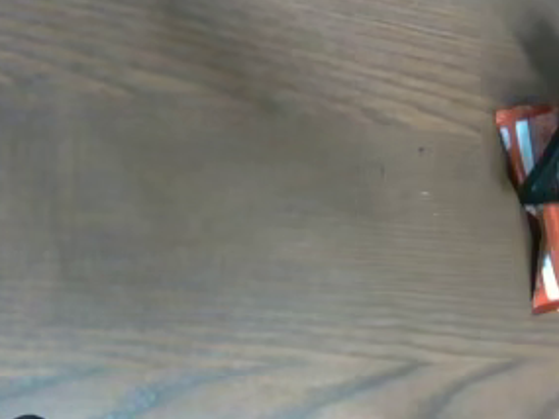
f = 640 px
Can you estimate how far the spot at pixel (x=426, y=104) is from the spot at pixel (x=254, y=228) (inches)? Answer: Approx. 6.9 inches.
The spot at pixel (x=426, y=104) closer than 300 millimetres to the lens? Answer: Nope.
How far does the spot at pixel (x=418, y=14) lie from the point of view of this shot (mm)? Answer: Approx. 526 millimetres.
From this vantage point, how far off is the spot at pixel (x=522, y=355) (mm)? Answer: Approx. 468 millimetres.
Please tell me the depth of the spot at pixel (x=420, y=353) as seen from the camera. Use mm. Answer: Approx. 452 millimetres.
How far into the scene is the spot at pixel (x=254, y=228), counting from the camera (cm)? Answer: Approx. 45.1 centimetres.
